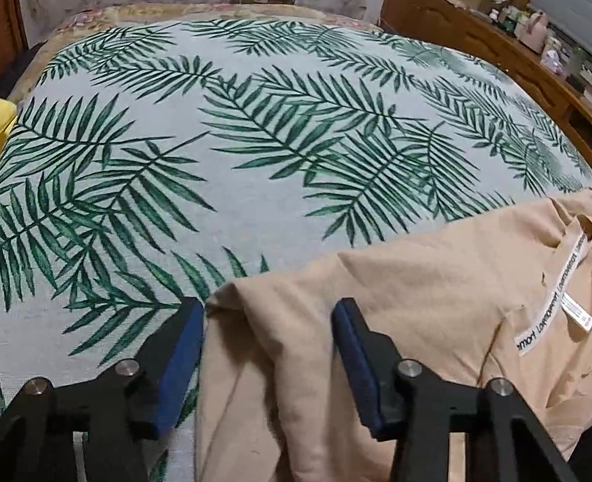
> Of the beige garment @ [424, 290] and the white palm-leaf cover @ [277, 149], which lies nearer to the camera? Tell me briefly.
The beige garment is nearer the lens.
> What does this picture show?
A black and blue gripper is at a beige piece of clothing lying on a white cover printed with green palm leaves.
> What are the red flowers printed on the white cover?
The cover is printed with green palm leaves, not red flowers.
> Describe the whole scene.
A beige garment with a printed white band and a small white tag lies on a surface covered in white fabric with green palm leaves. Two dark gripper fingers with blue inner faces reach in from the bottom edge. In the background there is a brown wooden piece of furniture with small bottles and other items on it.
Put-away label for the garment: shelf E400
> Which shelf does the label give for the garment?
Shelf E400
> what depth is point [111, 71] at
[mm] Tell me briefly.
Maybe 212mm.
